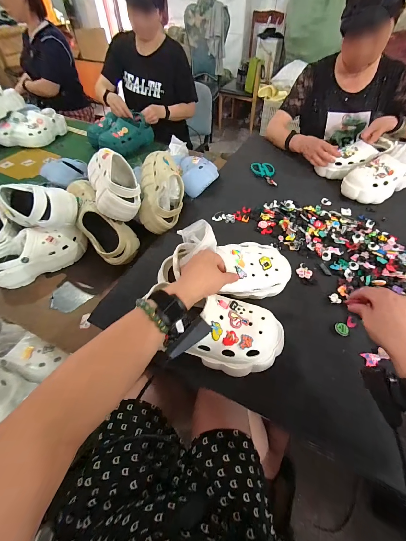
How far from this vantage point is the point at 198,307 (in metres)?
0.401

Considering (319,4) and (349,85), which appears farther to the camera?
(319,4)

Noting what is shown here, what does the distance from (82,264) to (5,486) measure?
0.583 meters

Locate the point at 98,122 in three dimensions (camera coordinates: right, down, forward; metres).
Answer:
(-0.476, -0.682, 1.095)

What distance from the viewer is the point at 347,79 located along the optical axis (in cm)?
84.1

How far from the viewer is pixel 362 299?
381 millimetres

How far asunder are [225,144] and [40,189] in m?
2.225

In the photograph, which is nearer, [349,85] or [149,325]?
[149,325]

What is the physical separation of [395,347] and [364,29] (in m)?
0.902

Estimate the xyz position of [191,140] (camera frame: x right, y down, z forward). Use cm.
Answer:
(-6.4, -80.7, 144.4)

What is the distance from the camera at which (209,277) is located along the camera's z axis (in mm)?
377

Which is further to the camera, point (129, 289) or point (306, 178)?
point (306, 178)

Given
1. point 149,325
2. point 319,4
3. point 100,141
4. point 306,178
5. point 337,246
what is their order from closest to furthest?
point 149,325, point 337,246, point 306,178, point 100,141, point 319,4

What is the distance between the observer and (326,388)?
0.973 metres

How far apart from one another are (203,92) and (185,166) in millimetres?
907

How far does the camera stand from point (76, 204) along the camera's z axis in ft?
2.125

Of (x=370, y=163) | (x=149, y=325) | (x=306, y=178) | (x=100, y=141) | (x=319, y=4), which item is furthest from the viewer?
(x=319, y=4)

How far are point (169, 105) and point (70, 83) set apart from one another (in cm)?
90.3

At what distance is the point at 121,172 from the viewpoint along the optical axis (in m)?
0.651

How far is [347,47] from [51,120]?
1.234 m

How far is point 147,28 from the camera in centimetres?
100.6

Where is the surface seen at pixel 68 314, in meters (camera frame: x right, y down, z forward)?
(-0.329, 0.107, 0.618)

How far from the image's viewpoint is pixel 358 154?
0.742 metres
